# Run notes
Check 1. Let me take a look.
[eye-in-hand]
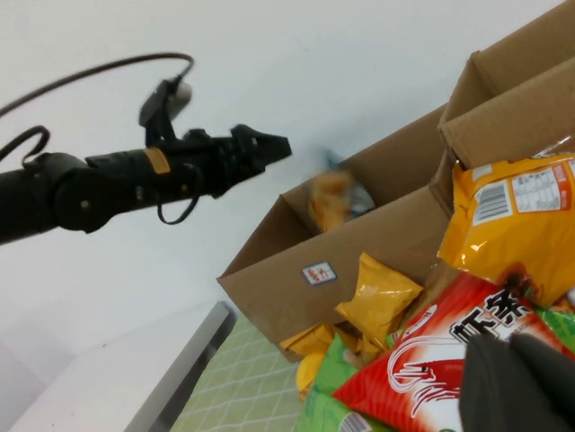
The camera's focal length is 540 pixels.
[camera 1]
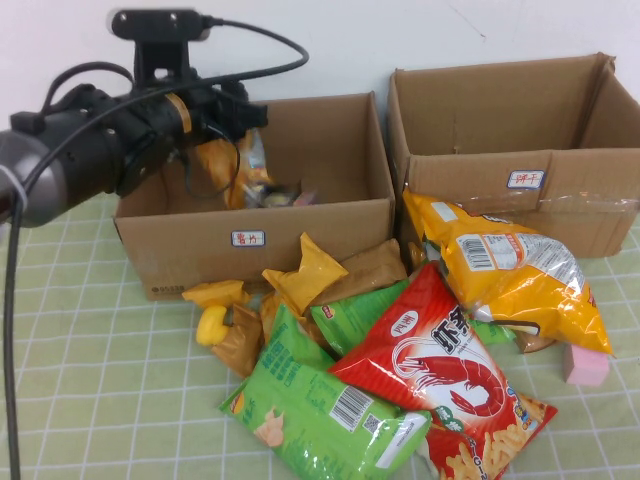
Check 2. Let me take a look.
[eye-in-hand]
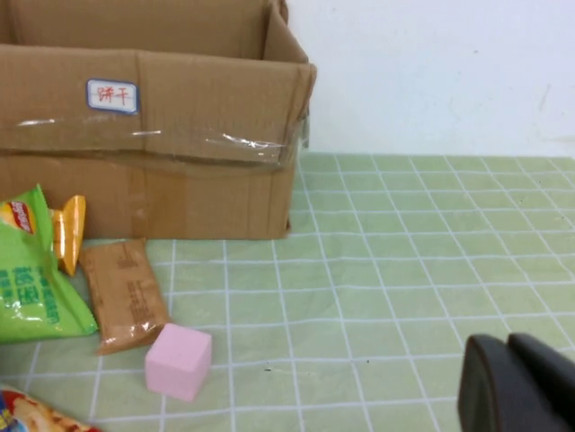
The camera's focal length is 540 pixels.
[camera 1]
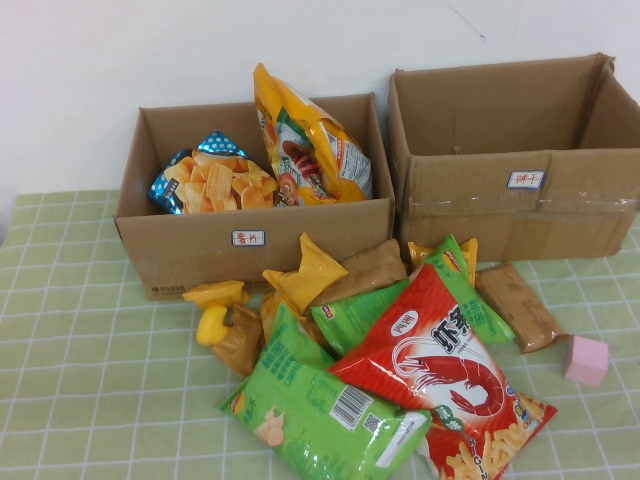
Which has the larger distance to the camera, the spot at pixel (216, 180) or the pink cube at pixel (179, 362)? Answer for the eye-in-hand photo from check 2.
the spot at pixel (216, 180)
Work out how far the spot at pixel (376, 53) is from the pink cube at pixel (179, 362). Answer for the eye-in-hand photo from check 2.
17.2 inches
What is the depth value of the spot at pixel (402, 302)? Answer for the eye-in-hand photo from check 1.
20.8 inches
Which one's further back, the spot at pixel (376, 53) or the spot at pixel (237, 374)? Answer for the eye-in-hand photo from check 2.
the spot at pixel (376, 53)
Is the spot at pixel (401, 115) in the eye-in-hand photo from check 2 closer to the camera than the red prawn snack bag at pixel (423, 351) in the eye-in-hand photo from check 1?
nope
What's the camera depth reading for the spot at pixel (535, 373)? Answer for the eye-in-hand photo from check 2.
3.8 inches
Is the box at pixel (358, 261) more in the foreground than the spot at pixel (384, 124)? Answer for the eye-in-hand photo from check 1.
yep
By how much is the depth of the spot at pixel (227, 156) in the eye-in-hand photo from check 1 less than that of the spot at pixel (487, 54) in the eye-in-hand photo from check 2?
4.1 inches
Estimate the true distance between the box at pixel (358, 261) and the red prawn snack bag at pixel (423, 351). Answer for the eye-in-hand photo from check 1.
7.7 inches
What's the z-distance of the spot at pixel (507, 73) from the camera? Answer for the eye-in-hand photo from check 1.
23.3 inches
